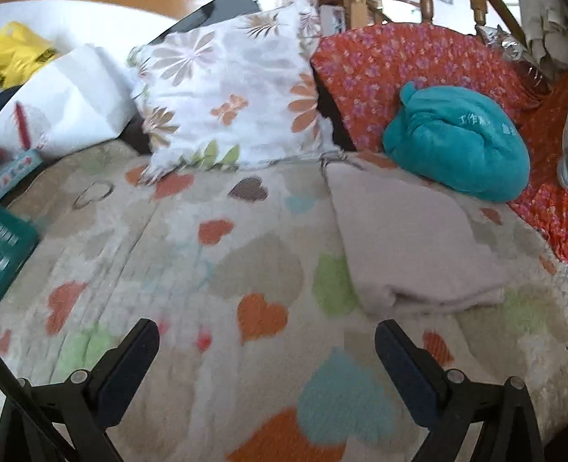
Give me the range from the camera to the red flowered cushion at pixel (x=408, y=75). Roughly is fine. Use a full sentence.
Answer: The red flowered cushion at pixel (x=408, y=75) sits 50 centimeters from the camera.
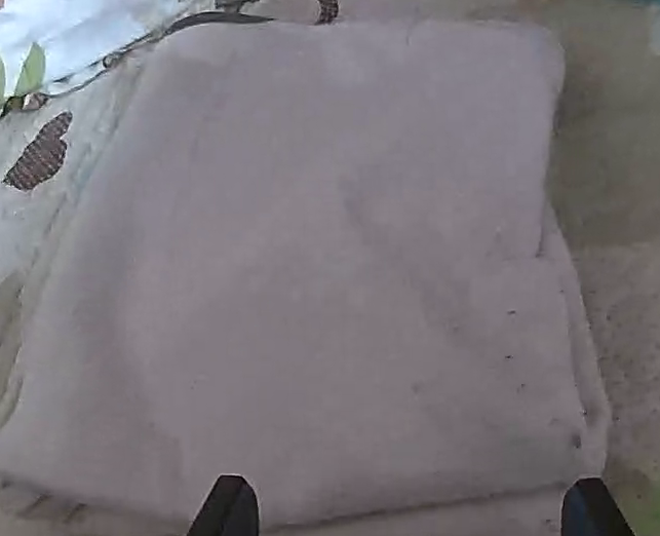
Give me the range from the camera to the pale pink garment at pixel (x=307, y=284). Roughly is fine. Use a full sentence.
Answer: The pale pink garment at pixel (x=307, y=284) sits 21 centimeters from the camera.
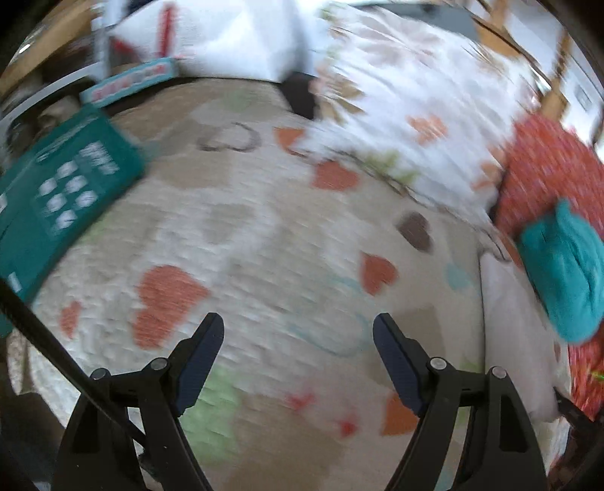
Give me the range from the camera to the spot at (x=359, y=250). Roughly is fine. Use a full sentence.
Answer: The spot at (x=359, y=250) sits 30 centimeters from the camera.
